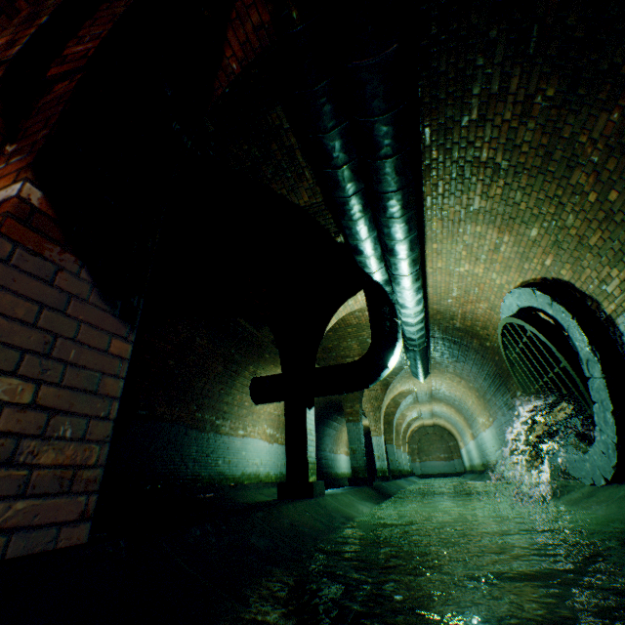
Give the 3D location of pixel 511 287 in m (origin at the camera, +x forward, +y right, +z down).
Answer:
(6.22, 3.95, -0.50)

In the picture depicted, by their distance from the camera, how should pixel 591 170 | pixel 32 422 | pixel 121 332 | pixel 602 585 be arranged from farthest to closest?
pixel 591 170
pixel 602 585
pixel 121 332
pixel 32 422

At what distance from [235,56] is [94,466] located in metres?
2.93

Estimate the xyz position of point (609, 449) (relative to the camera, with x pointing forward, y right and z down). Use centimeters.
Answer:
(421, 401, 185)

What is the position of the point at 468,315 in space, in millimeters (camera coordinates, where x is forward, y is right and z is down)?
(8445, 4209, 92)

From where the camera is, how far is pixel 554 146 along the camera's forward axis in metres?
3.65

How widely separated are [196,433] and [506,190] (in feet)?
33.7

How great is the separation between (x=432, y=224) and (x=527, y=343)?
2.75 meters

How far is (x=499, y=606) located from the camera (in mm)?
1935

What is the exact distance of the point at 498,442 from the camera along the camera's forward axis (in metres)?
12.3

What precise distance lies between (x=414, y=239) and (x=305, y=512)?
4.12m

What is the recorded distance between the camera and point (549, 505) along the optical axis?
16.8ft

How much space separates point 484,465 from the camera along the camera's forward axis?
55.1ft

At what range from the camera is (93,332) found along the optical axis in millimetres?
1390

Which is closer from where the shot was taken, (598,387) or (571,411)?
(598,387)

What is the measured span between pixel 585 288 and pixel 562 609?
407cm

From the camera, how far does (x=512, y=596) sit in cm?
208

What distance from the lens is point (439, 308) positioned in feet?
28.6

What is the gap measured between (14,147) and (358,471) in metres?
10.2

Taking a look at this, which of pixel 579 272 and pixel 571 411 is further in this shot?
pixel 571 411

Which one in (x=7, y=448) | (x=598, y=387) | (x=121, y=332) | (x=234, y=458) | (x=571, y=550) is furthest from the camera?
(x=234, y=458)

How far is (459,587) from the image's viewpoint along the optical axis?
229 centimetres

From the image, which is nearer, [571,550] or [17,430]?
[17,430]
